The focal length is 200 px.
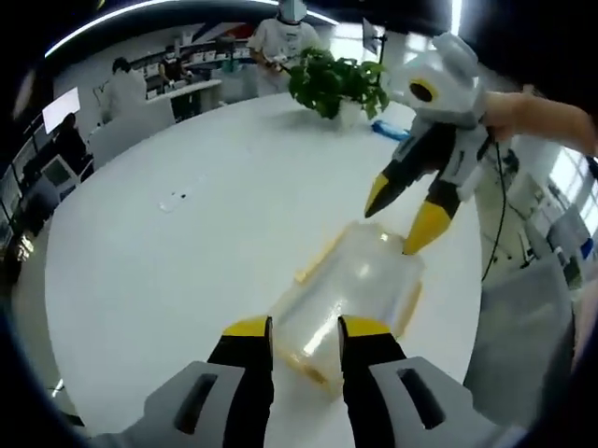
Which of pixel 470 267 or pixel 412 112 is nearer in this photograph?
pixel 470 267

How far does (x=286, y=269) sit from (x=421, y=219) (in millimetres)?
181

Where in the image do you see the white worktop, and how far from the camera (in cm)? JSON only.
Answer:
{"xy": [169, 243], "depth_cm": 26.8}

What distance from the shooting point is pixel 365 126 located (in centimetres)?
70.9

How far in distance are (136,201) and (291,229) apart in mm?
370

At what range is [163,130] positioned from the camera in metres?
0.67

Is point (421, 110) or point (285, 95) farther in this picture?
point (285, 95)

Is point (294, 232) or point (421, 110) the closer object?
point (421, 110)

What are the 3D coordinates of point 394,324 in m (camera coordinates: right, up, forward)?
(0.113, -0.126, 0.208)

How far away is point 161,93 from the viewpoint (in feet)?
7.81

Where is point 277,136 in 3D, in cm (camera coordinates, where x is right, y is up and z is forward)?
(-8.2, 26.5, 55.9)

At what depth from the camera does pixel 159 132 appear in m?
0.65

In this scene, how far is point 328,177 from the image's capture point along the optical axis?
415 millimetres

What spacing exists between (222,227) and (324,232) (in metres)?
0.16

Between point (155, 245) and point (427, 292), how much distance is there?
438 mm

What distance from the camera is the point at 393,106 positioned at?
122.2 cm

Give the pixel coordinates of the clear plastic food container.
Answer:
(349, 289)

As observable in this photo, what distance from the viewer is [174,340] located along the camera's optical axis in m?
0.17

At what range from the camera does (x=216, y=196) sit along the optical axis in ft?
1.16
